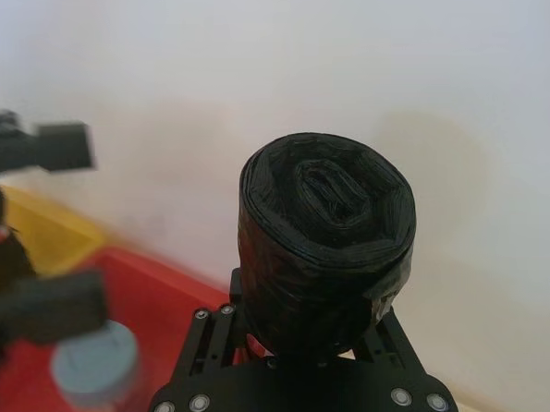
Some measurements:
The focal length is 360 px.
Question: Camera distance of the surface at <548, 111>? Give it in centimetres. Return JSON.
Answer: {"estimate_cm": 14.0}

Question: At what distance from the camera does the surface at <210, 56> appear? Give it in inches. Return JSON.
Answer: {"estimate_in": 8.4}

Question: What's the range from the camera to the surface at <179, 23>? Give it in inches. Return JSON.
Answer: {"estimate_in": 8.4}

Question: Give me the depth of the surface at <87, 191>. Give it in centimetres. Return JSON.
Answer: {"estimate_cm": 35.3}

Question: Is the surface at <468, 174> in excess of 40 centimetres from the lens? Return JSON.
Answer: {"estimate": false}

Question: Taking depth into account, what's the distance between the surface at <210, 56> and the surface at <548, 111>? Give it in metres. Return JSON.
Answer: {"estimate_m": 0.171}

